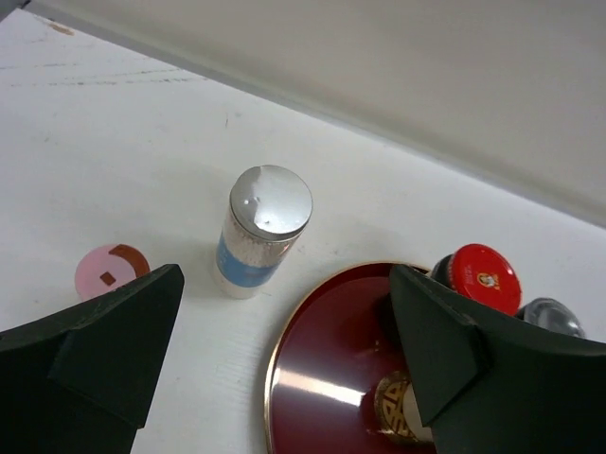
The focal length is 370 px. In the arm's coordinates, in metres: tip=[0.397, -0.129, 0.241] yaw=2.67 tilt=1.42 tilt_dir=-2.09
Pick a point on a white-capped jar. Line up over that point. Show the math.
White-capped jar: pixel (270, 199)
Going straight down, the gripper lands at: (213, 369)
Offset right in the image ≈ 0.011 m
Offset up in the image ≈ 0.089 m
Image right, in the arm's axes = (cos(yaw), sin(yaw)) = (cos(2.67), sin(2.67)) = (-0.891, 0.454)
Image up, in the arm's axes = (-sin(yaw), cos(yaw)) = (-0.454, -0.891)
Move = offset right * image right + offset up * image up = 0.011 * (-0.891, 0.454) + 0.089 * (-0.454, -0.891) = (-0.050, -0.074) m
Target = tip + move = (0.397, -0.129) + (-0.050, -0.074) = (0.347, -0.203) m
Length of the move = sqrt((-0.050)^2 + (-0.074)^2) = 0.089 m
Lined up before the move (within 0.02 m)? 0.089 >= 0.02, so no
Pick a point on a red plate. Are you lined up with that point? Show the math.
Red plate: pixel (333, 354)
Going straight down, the gripper lands at: (213, 369)
Offset right in the image ≈ 0.117 m
Offset up in the image ≈ 0.019 m
Image right, in the arm's axes = (cos(yaw), sin(yaw)) = (cos(2.67), sin(2.67)) = (-0.891, 0.454)
Image up, in the arm's axes = (-sin(yaw), cos(yaw)) = (-0.454, -0.891)
Move = offset right * image right + offset up * image up = 0.117 * (-0.891, 0.454) + 0.019 * (-0.454, -0.891) = (-0.113, 0.036) m
Target = tip + move = (0.397, -0.129) + (-0.113, 0.036) = (0.284, -0.093) m
Length of the move = sqrt((-0.113)^2 + 0.036^2) = 0.119 m
Lined up (within 0.02 m)? 0.119 >= 0.02, so no
